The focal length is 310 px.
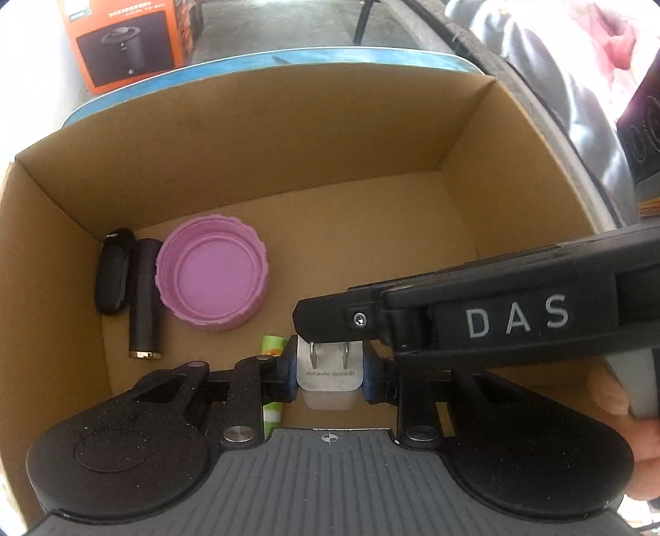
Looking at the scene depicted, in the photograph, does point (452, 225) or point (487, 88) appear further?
point (452, 225)

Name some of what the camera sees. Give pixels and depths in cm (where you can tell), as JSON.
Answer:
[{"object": "black cylinder", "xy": [144, 297], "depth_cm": 16.6}, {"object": "black key fob", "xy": [112, 277], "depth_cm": 16.9}, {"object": "white two-prong charger plug", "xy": [329, 372], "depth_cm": 11.3}, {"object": "orange product box", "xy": [124, 41]}, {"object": "open cardboard box", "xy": [289, 124], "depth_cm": 15.7}, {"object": "pink lid", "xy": [212, 272], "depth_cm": 18.4}]

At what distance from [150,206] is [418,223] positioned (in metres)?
0.193

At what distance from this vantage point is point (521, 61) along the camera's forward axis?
35.9cm

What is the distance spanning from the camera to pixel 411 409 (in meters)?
0.072

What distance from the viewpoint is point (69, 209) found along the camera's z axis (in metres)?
0.140

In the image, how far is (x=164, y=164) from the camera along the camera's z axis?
0.150 metres

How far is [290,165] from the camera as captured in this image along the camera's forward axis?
19.2cm

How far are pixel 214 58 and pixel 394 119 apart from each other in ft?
3.641

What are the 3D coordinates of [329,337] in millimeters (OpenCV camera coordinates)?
(-1, 22, 105)

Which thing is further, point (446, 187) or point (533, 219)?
point (446, 187)

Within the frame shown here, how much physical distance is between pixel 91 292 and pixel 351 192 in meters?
0.200

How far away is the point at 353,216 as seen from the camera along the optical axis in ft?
0.728

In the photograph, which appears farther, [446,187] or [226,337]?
[446,187]

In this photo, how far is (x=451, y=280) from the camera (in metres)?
0.061

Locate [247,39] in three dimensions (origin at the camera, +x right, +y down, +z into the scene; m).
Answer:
(-0.339, -0.938, 0.956)

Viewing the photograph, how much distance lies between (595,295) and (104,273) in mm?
238

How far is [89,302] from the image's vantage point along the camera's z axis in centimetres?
15.4
